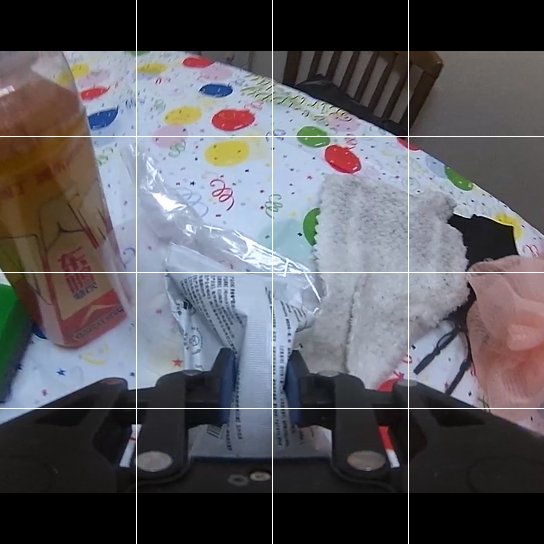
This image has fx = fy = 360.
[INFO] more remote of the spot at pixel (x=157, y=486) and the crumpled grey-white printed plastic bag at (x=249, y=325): the crumpled grey-white printed plastic bag at (x=249, y=325)
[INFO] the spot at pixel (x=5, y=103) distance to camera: 0.088 metres
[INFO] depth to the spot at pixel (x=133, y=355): 0.208 metres
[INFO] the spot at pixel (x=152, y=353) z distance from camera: 0.211 metres
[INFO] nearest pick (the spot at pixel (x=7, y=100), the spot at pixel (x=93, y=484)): the spot at pixel (x=93, y=484)
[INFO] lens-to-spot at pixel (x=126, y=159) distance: 0.301 metres
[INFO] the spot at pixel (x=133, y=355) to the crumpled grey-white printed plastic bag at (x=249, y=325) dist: 0.108 metres
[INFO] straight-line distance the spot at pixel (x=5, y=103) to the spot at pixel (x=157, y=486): 0.124 metres
